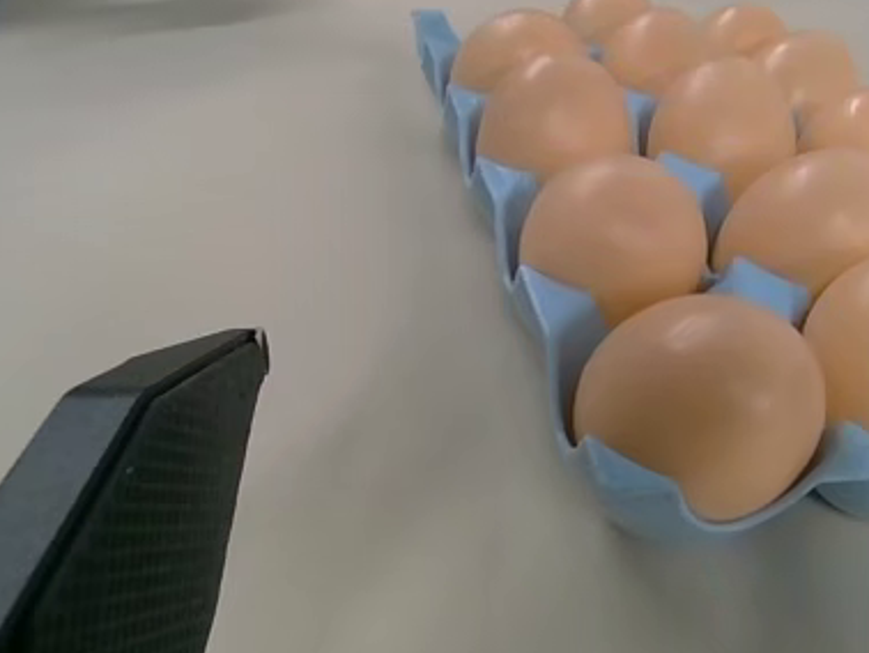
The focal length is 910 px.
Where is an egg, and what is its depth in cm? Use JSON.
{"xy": [704, 387], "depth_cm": 14.6}
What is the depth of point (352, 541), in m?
0.159
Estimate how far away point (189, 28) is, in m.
0.360
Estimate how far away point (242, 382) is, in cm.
9.5
